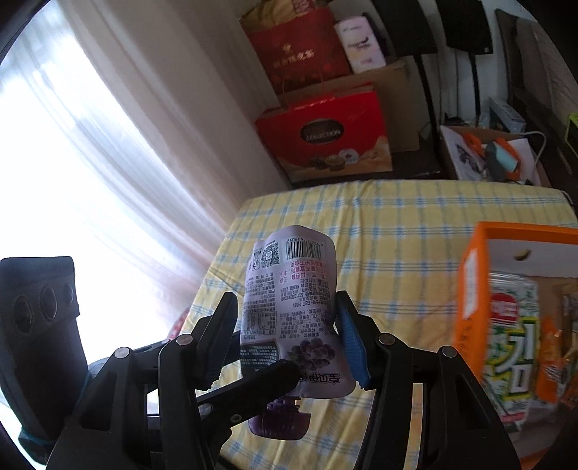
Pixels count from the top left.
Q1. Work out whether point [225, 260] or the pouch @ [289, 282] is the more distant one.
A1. point [225, 260]

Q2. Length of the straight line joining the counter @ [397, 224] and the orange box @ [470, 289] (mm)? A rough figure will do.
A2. about 134mm

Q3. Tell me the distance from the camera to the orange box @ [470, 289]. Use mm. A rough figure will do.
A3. about 122mm

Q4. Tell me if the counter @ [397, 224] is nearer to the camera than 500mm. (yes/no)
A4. yes

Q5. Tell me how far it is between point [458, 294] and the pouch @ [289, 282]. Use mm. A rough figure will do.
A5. about 176mm

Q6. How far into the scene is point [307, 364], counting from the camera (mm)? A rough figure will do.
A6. about 100mm

